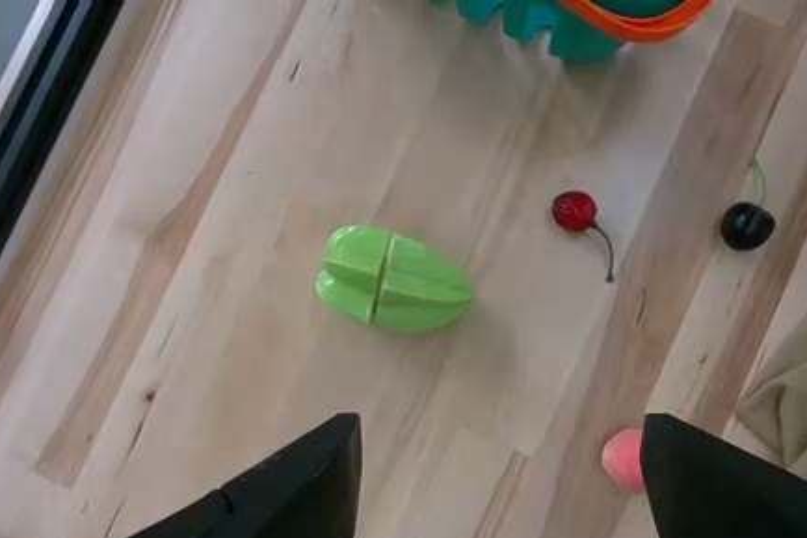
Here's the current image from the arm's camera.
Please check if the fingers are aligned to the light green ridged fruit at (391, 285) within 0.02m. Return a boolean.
false
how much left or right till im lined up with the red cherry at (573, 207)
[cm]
4.9cm right
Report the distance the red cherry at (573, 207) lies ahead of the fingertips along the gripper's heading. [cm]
roughly 22.5cm
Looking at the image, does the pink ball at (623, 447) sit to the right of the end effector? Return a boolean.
true
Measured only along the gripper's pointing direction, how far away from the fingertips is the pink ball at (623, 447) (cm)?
roughly 17.4cm
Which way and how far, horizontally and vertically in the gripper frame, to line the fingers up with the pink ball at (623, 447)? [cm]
7.3cm right / 10.1cm down
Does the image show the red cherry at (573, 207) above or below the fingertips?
above
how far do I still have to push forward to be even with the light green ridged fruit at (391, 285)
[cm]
roughly 18.5cm
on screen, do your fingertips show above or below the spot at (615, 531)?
above
